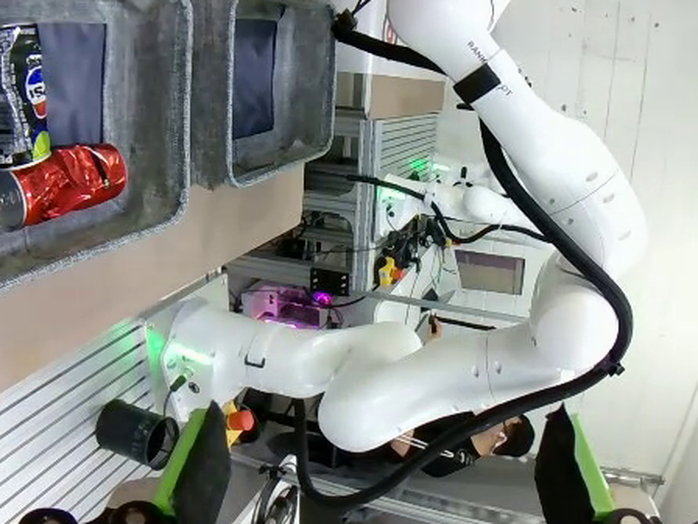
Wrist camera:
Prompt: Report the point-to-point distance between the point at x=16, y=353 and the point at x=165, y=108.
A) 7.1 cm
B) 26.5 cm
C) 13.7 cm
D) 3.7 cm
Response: B

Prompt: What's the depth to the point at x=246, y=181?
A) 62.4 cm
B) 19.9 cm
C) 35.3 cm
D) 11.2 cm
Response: A

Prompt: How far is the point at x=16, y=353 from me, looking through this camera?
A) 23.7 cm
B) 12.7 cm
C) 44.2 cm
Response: C

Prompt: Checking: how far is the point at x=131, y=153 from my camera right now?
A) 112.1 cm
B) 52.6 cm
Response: B

